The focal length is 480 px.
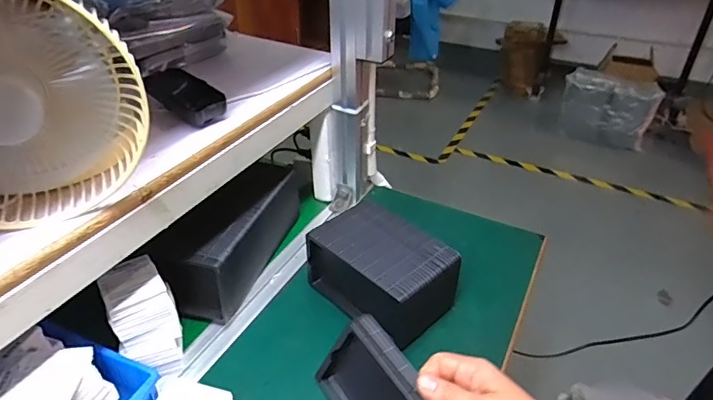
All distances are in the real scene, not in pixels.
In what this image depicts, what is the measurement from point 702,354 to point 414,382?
1362mm

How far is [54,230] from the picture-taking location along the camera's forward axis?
388 mm

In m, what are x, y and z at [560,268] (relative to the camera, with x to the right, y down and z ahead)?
(0.773, 0.260, 1.812)

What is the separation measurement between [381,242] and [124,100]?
0.321m

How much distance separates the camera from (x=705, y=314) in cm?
129.4

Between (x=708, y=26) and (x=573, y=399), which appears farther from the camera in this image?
(x=708, y=26)

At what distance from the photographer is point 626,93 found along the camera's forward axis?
2201 millimetres

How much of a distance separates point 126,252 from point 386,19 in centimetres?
41.6

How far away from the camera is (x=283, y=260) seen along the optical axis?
704 mm

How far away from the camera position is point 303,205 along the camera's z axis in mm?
792

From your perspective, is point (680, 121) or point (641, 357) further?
point (680, 121)

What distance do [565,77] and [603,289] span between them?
1095 mm

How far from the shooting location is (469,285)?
66.4cm

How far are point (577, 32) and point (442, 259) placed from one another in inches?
97.05

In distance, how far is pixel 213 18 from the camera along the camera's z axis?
662 mm

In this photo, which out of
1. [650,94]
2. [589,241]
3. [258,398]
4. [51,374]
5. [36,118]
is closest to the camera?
[36,118]

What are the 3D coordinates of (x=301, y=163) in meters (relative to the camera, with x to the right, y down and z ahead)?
(-0.091, -0.062, 0.798)

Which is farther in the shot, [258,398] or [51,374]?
[258,398]

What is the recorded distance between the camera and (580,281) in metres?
1.777

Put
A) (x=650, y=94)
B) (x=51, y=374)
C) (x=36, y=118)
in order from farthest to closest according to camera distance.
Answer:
(x=650, y=94) > (x=51, y=374) > (x=36, y=118)

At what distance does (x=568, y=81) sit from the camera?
2295mm

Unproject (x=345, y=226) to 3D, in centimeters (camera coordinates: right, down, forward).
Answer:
(-1.4, 3.3, 61.2)

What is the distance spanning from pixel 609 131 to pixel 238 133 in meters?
2.259
